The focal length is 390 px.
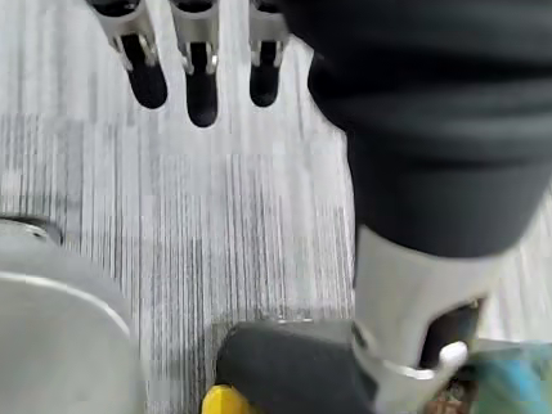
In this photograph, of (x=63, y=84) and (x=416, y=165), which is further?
(x=63, y=84)

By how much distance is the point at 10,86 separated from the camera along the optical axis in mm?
483

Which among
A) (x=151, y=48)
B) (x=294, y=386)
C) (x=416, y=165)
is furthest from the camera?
(x=294, y=386)

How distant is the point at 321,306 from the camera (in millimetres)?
720

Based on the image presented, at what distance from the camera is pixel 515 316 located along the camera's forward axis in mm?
1037

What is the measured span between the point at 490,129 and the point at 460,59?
14mm

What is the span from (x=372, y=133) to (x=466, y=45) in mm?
21

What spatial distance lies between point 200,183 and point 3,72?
310 millimetres

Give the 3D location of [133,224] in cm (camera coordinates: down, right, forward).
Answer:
(2.5, -20.9, 55.2)

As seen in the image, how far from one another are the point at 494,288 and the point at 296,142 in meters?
0.645

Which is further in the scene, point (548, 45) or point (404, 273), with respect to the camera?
point (404, 273)

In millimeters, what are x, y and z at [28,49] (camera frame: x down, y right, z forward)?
(-218, -342, 499)

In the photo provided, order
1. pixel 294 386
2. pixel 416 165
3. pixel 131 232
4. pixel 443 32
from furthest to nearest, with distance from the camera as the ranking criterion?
pixel 131 232, pixel 294 386, pixel 416 165, pixel 443 32

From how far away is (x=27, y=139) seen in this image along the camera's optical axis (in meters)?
0.488

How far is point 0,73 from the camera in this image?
479 millimetres

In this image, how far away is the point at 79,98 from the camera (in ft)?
1.728

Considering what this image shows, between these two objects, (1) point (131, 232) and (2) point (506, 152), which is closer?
(2) point (506, 152)

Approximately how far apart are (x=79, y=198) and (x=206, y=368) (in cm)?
31.6

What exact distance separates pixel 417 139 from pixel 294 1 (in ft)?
0.111

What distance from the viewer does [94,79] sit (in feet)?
1.773

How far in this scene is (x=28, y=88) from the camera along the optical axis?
494mm

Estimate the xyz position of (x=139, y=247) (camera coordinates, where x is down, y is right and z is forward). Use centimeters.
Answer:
(5.8, -20.0, 55.5)

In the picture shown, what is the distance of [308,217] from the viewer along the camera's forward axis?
726 mm
